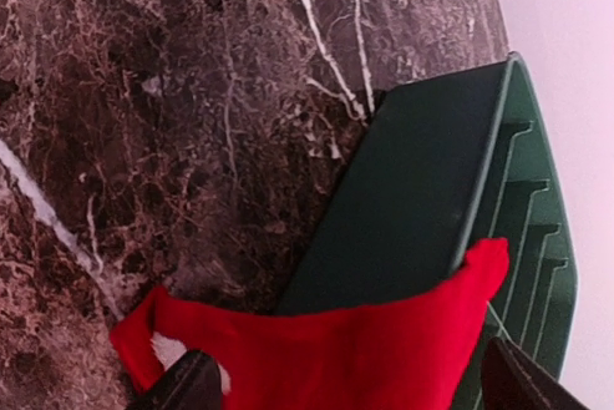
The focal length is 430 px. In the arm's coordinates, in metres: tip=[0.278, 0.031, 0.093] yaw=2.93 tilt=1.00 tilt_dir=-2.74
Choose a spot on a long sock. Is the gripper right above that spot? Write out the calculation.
Long sock: at (328, 365)
Where the gripper would land: (214, 317)
Error right in the picture ≈ 0.017 m
Error up in the picture ≈ -0.011 m
Picture right, in the arm's axes = (cos(yaw), sin(yaw)) = (cos(2.93), sin(2.93)) = (-0.978, 0.210)
Picture up, in the arm's axes = (-sin(yaw), cos(yaw)) = (-0.210, -0.978)
Move = error right * picture right + error up * picture up = 0.017 * (-0.978, 0.210) + (-0.011) * (-0.210, -0.978) = (-0.014, 0.014) m
Target = tip + move = (0.278, 0.031) + (-0.014, 0.014) = (0.264, 0.045) m
Distance to move = sqrt((-0.014)^2 + 0.014^2) = 0.01980 m
Lined up (within 0.02 m)? 0.01980 < 0.02, so yes
